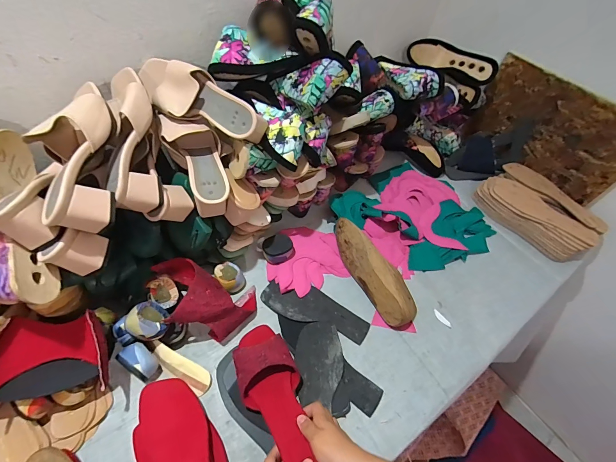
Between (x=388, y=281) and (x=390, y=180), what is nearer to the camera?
(x=388, y=281)

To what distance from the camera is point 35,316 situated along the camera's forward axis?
45.7cm

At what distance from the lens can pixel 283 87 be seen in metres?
0.589

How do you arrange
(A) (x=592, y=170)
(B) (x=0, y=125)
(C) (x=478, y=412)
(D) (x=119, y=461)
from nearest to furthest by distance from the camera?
(D) (x=119, y=461)
(B) (x=0, y=125)
(A) (x=592, y=170)
(C) (x=478, y=412)

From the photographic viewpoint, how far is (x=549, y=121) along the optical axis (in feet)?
2.473

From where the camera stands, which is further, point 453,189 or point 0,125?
point 453,189

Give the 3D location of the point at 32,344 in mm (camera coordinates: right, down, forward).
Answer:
(-399, 165, 441)

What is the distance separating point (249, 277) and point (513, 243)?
62.4 cm

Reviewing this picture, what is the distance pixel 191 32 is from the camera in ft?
1.762

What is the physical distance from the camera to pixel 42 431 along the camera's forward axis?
44.0cm

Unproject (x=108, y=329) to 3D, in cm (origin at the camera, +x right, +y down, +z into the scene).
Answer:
(-31.6, 15.6, 48.2)

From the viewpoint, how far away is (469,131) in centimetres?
94.2

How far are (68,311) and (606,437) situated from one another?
5.441ft

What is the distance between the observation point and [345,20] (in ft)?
3.686

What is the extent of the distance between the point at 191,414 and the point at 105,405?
0.150 metres

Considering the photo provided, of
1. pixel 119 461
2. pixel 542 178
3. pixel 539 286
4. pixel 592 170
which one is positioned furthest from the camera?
pixel 542 178

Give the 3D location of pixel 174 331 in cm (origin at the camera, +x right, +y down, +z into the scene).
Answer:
(-22.3, 16.8, 51.2)

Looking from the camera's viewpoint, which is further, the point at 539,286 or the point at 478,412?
the point at 478,412

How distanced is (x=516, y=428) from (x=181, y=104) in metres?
1.514

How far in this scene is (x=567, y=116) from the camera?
723 millimetres

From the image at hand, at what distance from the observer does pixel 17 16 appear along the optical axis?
0.407 meters

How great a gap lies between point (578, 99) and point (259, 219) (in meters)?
0.767

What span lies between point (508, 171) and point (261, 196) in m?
0.664
